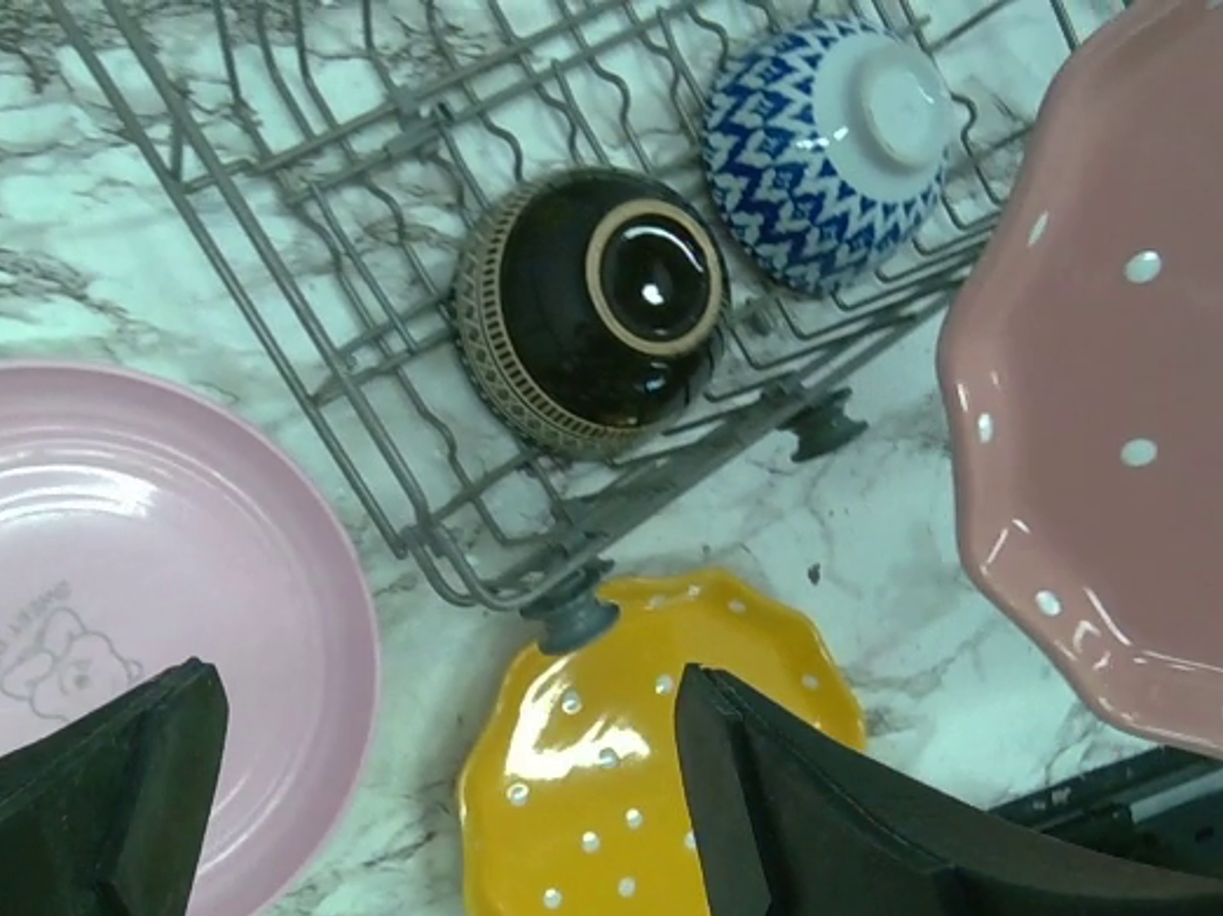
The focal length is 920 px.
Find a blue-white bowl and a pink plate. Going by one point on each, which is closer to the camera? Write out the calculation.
Blue-white bowl: at (828, 122), depth ≈ 35.9 cm
Pink plate: at (5, 539), depth ≈ 29.9 cm
Compare the depths: 29.9 < 35.9
Answer: pink plate
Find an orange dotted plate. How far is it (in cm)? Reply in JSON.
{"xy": [584, 896], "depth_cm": 37.8}
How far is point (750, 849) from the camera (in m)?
0.111
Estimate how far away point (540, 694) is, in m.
0.369
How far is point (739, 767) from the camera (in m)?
0.117
